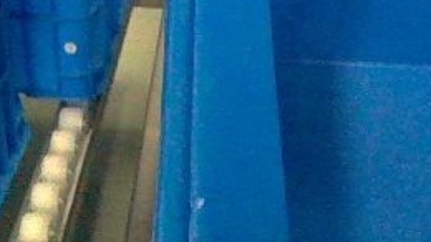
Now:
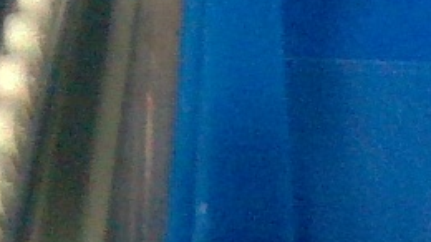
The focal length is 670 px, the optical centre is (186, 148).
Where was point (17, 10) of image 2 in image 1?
[31, 211]
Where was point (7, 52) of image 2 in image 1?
out of view
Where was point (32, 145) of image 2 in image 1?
out of view
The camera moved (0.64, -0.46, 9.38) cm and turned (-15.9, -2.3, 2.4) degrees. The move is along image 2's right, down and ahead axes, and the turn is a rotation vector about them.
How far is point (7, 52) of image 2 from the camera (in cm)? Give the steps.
Same point in image 1: out of view, so can't triangulate
Depth ≈ 40.0 cm
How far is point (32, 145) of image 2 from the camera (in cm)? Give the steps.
Same point in image 1: out of view, so can't triangulate
Depth ≈ 36.6 cm
